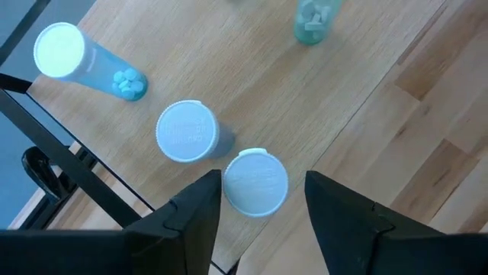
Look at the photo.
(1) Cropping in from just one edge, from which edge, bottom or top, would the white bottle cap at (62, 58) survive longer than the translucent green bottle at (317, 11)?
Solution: top
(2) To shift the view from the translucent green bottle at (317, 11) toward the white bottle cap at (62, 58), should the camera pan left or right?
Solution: left
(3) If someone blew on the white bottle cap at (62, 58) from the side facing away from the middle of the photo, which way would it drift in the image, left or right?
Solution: right
